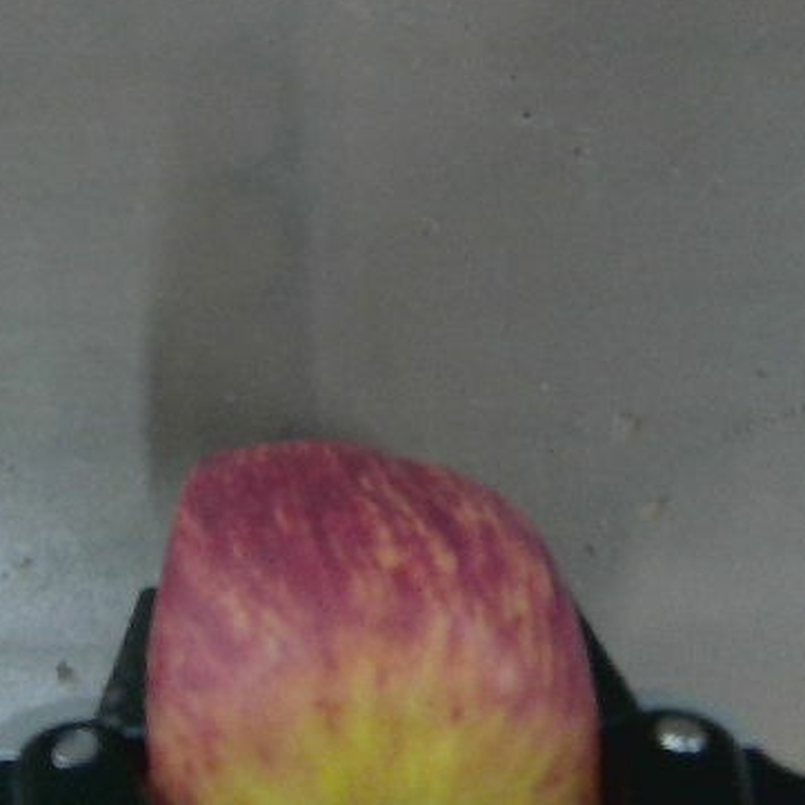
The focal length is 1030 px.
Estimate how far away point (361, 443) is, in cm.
17.2
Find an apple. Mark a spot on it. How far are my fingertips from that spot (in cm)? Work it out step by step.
Where the fingertips would meet: at (352, 650), depth ≈ 16.0 cm
Apple: at (365, 628), depth ≈ 11.1 cm
Ahead = object depth - fingertip depth = 11.1 - 16.0 = -4.9 cm
Right of the fingertips ≈ -0.2 cm
Down from the fingertips ≈ -2.1 cm
Total distance = √(ahead² + right² + down²) = √((-4.9)² + (-0.2)² + (-2.1)²) = 5.3 cm
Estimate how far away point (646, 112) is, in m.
0.168
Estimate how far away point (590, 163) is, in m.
0.169
